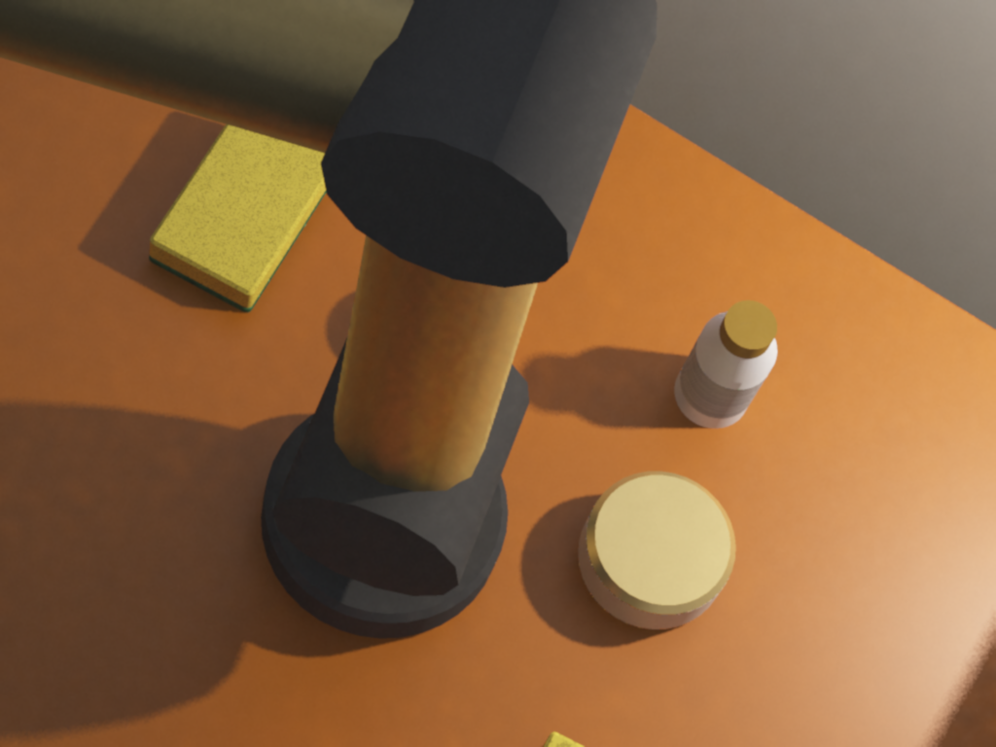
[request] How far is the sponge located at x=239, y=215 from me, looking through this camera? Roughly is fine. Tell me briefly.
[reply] 1.5 m.
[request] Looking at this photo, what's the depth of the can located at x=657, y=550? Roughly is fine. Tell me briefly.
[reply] 1.4 m or so.
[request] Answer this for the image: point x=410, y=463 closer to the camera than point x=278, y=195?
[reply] yes
